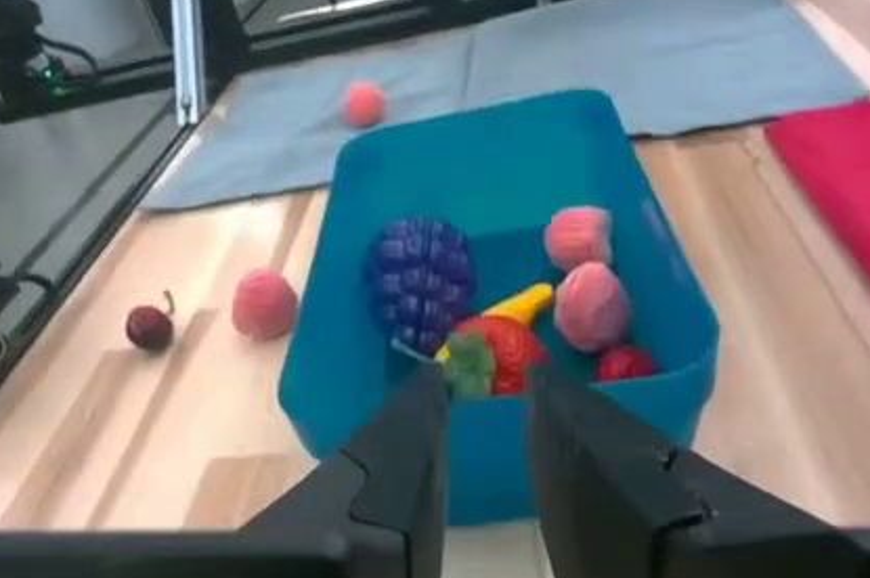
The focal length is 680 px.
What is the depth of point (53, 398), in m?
0.331
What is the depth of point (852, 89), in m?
0.376
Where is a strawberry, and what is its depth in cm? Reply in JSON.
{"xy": [615, 363], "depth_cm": 24.1}
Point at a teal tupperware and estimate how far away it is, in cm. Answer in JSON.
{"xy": [489, 168], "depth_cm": 33.4}
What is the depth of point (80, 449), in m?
0.299
